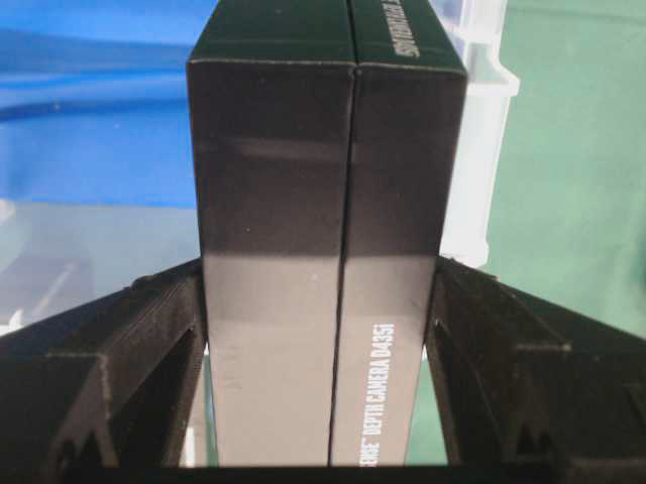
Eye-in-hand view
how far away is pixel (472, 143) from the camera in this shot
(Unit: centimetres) 27.5 cm
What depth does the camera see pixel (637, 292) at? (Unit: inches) 19.2 in
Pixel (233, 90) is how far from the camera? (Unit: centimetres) 11.8 cm
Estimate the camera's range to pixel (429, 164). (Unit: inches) 5.1 in
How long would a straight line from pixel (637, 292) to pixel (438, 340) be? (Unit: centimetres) 40.5 cm
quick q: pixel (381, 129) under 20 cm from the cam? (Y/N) Y
